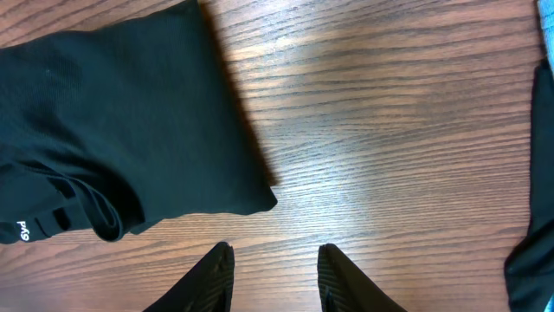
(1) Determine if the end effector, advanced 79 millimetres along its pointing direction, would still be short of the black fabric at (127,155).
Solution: yes
